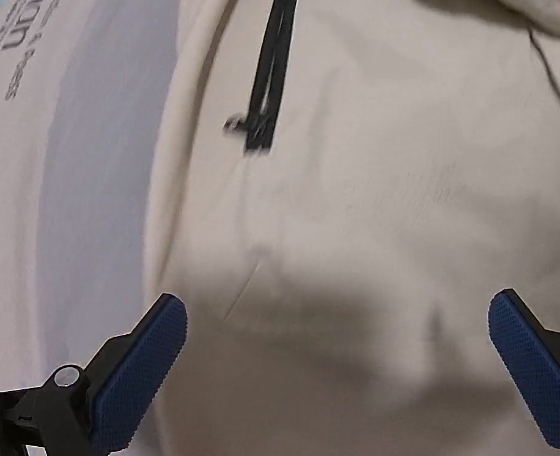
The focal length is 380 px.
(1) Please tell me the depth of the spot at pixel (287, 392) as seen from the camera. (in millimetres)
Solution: In this image, the depth of the spot at pixel (287, 392) is roughly 159 millimetres.
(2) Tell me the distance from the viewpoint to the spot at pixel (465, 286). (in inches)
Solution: The range from the camera to the spot at pixel (465, 286) is 6.7 inches.
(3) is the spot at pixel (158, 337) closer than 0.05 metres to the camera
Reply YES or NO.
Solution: NO
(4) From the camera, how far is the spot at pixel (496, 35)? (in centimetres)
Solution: The camera sees the spot at pixel (496, 35) at a depth of 21.1 centimetres.
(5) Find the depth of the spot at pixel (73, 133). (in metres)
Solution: The z-distance from the camera to the spot at pixel (73, 133) is 0.216 metres.
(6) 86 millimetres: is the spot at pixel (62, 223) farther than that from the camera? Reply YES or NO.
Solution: YES
